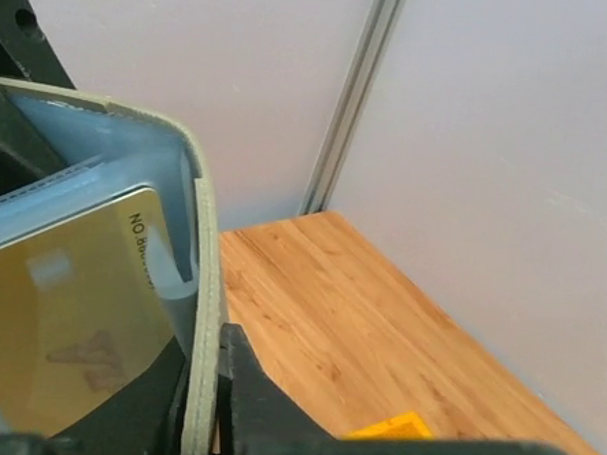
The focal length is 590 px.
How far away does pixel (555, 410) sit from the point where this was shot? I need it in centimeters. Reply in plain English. The camera sees pixel (555, 410) at a depth of 77.9 cm.
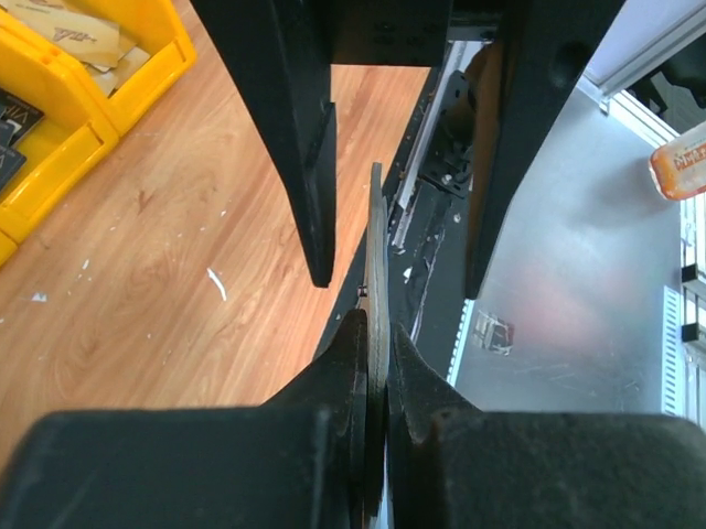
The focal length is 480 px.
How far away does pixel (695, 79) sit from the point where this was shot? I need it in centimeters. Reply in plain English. The camera sees pixel (695, 79) at a depth of 189.9 cm.
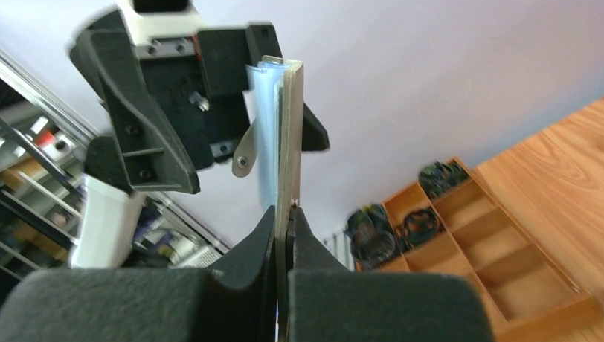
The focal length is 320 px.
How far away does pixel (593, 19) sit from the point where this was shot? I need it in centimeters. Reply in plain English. The camera sees pixel (593, 19) at a depth of 53.1 cm.
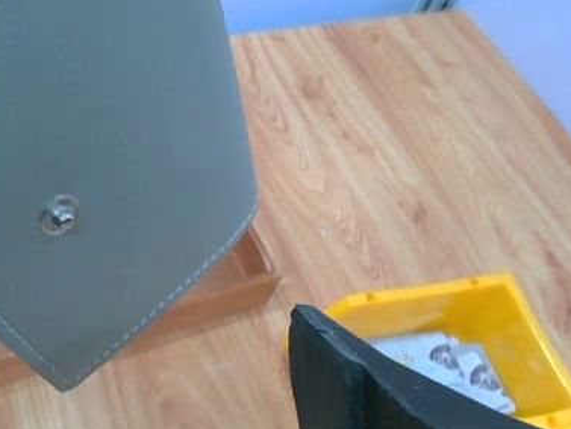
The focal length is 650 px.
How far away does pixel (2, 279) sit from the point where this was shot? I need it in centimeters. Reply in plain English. The camera sees pixel (2, 279) at a depth of 11.5 cm.
